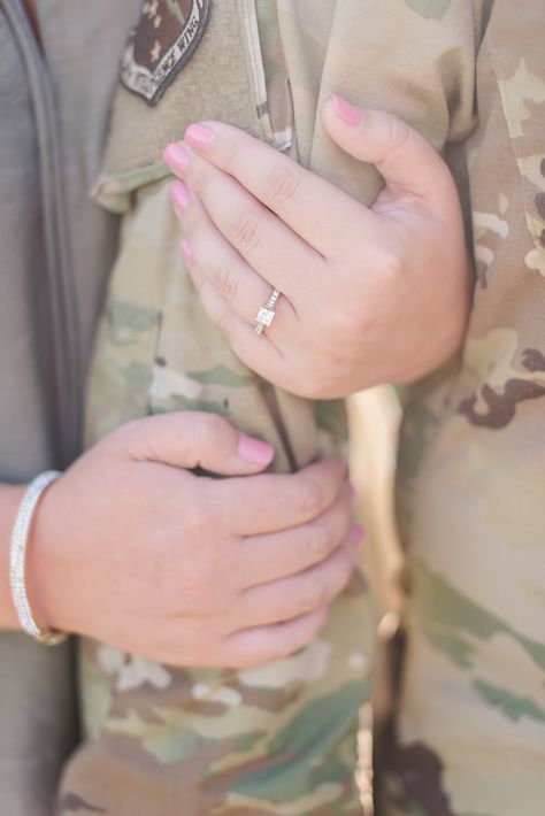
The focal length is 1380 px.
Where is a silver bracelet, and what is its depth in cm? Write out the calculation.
Position in the image: (21, 560)
Opposite edges: (32, 479), (32, 636)
Size in the image = 636 - 479 = 157 px
Actual size ≈ 6.2 cm
Distance = focal length · actual size / size in the image = 1380 · 6.2 / 157 = 54.5 cm
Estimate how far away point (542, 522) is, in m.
0.534
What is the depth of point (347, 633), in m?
0.588
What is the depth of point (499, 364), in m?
0.534
